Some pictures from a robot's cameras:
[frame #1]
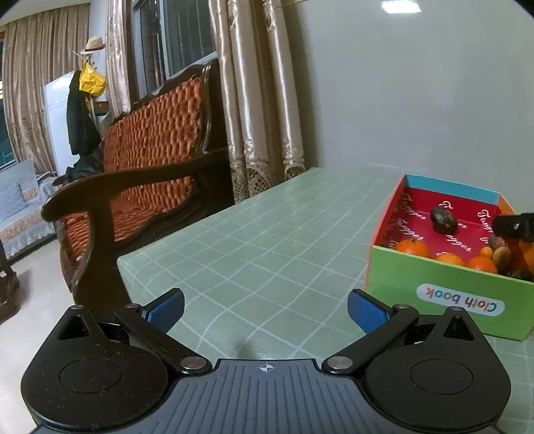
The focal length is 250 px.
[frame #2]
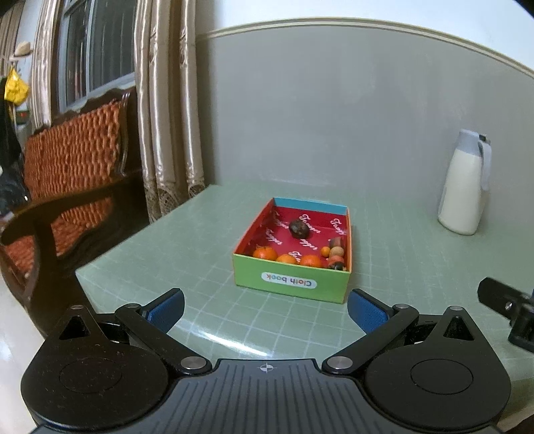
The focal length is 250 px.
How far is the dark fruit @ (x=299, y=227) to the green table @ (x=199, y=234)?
20.9 cm
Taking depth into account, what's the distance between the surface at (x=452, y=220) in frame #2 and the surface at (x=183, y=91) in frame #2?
86.7 cm
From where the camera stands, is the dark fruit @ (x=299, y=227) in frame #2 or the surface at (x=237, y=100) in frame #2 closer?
the dark fruit @ (x=299, y=227) in frame #2
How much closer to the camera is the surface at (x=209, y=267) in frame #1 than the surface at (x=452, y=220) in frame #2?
23.7 cm
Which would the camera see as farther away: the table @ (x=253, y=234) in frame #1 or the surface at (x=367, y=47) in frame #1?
the surface at (x=367, y=47) in frame #1
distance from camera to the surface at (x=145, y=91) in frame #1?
148.7 cm
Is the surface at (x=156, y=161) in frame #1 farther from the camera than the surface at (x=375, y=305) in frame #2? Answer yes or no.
yes
